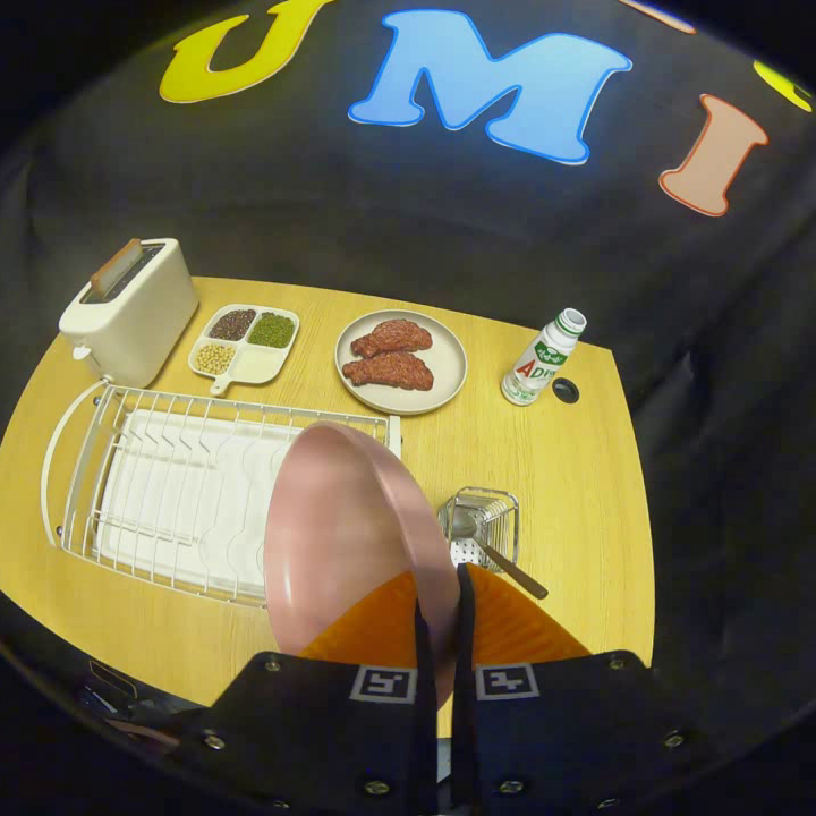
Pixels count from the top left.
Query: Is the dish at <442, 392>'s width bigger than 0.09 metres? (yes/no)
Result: yes
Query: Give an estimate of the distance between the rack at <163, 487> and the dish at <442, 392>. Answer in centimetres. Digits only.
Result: 42.3
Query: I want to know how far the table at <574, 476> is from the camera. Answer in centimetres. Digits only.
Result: 53.4
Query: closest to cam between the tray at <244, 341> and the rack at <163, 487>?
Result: rack
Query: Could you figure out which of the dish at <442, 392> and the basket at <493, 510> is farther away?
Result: dish
